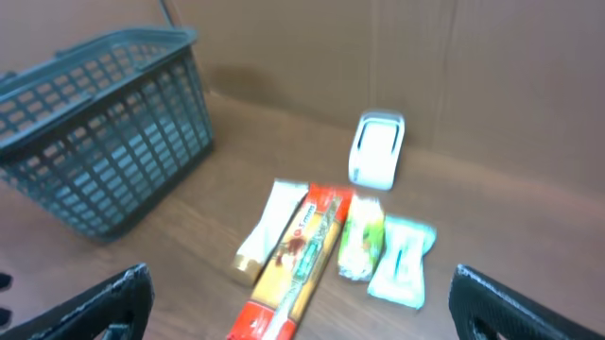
Of the point at (277,105) and the point at (430,145), which has the smaller depth?
Answer:
the point at (430,145)
Of the point at (104,14) and the point at (276,169), which has the smaller depth?
Answer:
the point at (276,169)
Of the point at (362,75) and the point at (221,272), which has the smaller depth?
Answer:
the point at (221,272)
What depth does the camera see the point at (518,54) at? (Unit: m) No need to be exact.
Answer:
0.47 m
How far do you reckon the point at (430,145) is from the point at (518,54)? (Unit: m) No need to be exact.
Answer:
0.23 m
